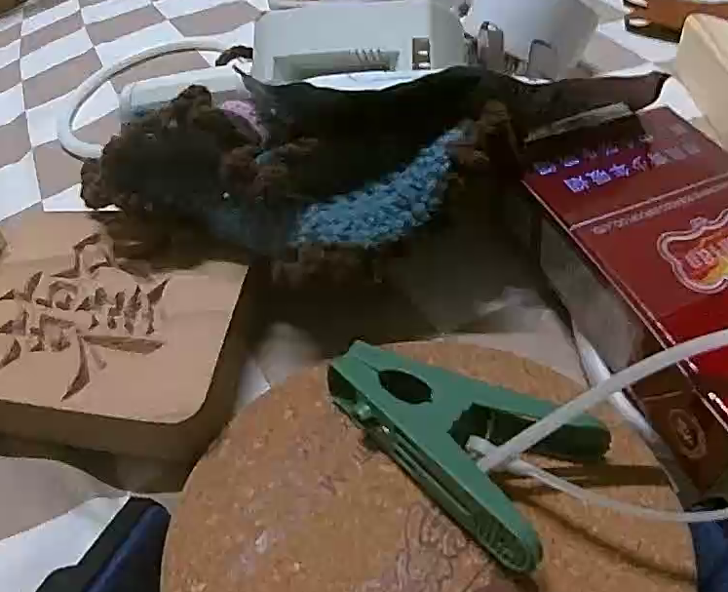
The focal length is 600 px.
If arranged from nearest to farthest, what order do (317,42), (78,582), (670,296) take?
(78,582)
(670,296)
(317,42)

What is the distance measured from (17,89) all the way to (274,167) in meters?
0.211

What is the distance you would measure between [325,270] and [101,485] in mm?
65

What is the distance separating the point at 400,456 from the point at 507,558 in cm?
2.6

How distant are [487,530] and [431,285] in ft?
0.227

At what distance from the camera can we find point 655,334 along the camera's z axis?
0.315ft

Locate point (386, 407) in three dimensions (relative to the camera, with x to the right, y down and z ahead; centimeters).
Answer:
(0.4, 1.9, 10.1)

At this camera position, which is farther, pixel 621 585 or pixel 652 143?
pixel 652 143

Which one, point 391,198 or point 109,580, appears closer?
point 109,580

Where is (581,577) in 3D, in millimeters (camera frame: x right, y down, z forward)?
(35, 46, 86)

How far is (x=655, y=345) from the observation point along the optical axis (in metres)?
0.096

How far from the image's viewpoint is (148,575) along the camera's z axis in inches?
3.70

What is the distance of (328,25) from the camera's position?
0.151 meters

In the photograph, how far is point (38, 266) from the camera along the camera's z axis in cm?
13.6

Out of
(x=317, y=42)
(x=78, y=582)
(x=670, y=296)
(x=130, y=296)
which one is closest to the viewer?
(x=78, y=582)

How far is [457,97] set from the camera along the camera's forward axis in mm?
118

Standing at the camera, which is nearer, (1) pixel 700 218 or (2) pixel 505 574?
(2) pixel 505 574

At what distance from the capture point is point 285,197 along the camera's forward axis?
0.117m

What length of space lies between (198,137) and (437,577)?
0.093 m

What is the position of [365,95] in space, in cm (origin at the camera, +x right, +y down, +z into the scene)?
(0.0, -3.9, 11.2)

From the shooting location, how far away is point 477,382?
0.342 feet

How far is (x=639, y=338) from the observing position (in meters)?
0.101

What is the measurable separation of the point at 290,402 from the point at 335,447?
0.014 m
